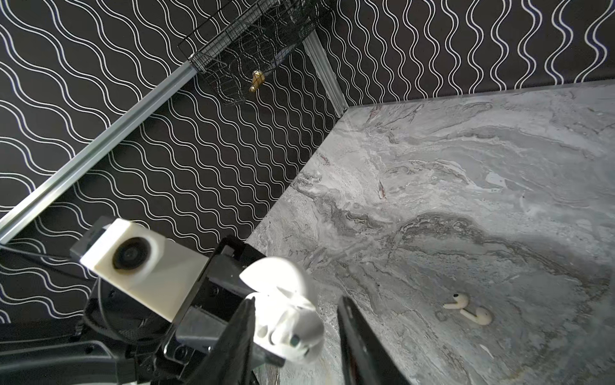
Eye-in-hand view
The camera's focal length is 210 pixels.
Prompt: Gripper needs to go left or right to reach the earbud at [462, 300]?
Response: right

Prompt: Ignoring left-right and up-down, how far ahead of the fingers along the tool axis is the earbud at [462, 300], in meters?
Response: 0.127 m

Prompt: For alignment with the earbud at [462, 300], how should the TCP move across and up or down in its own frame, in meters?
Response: 0.223 m right, 0.166 m down

